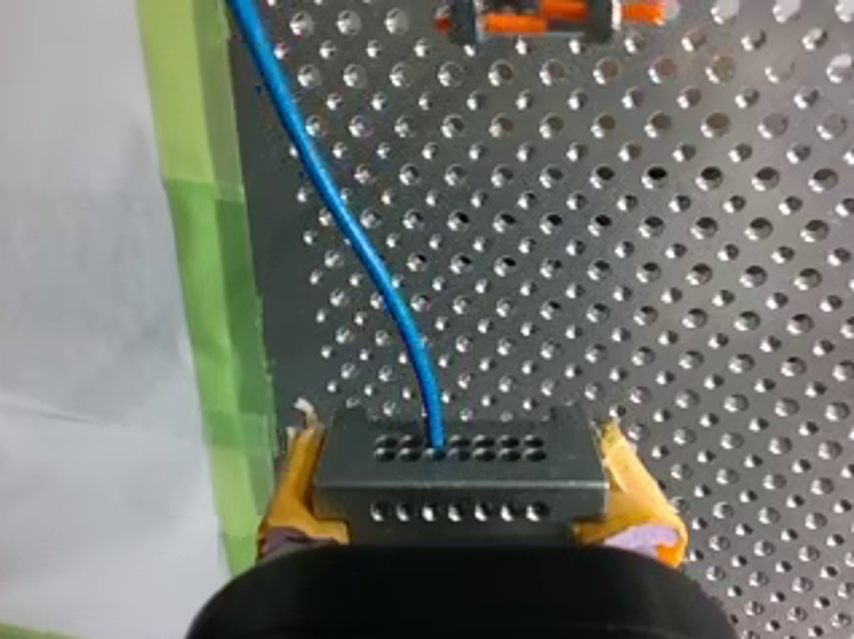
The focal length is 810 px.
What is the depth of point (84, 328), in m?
0.44
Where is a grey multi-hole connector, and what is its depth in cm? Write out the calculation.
Position in the image: (495, 489)
Edge pixels: (318, 475), (602, 475)
Size in the image = 602 - 318 = 284 px
Physical size ≈ 4.0 cm
Depth = focal length · physical size / size in the image = 810 · 4.0 / 284 = 11.4 cm
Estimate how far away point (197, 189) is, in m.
0.37
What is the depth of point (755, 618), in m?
0.41
